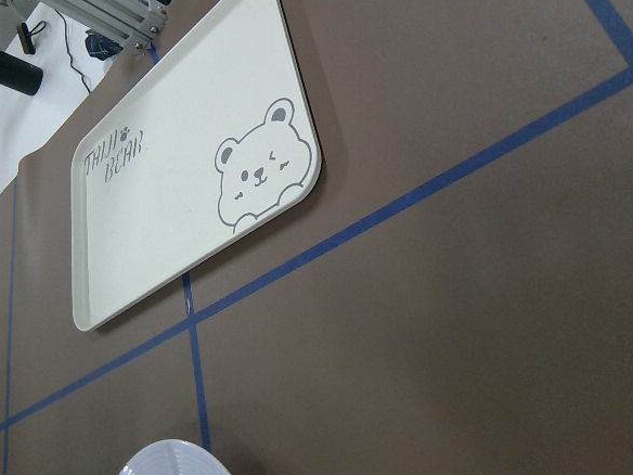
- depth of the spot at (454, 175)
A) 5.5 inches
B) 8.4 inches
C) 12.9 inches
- C
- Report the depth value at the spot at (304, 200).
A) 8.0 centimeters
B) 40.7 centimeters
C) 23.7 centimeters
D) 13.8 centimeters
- B
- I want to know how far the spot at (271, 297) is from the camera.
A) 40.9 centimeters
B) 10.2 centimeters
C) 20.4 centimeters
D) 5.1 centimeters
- A
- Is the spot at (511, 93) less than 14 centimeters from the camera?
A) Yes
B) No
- B
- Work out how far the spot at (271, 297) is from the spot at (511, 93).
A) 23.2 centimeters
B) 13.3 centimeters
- A
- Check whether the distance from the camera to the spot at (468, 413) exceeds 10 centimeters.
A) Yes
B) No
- A
